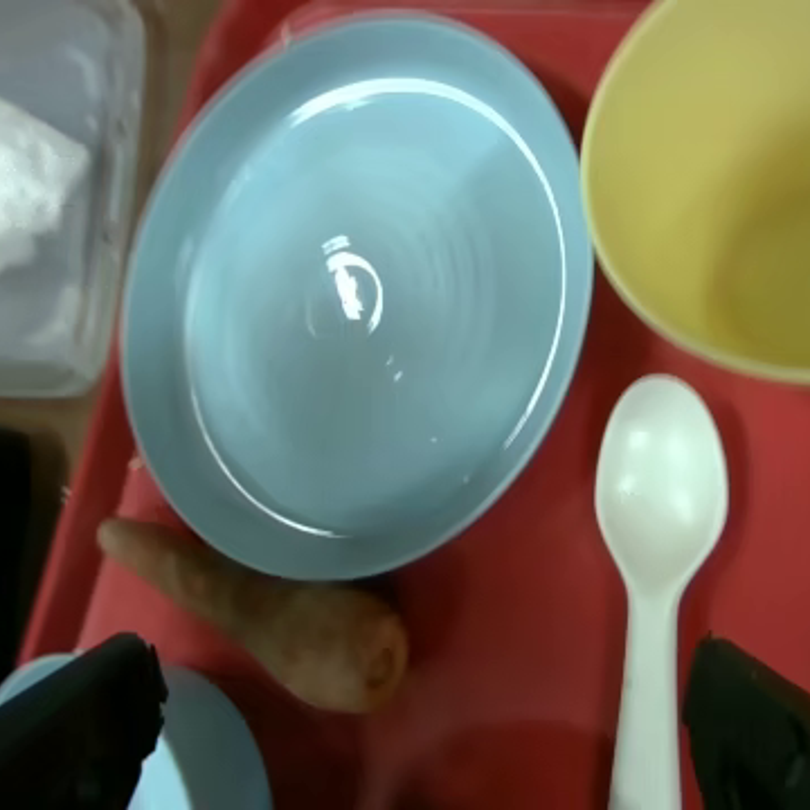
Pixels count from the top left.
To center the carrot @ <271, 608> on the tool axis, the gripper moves 4.5 centimeters left and 7.7 centimeters down.
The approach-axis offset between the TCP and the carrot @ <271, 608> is 10.2 centimeters.
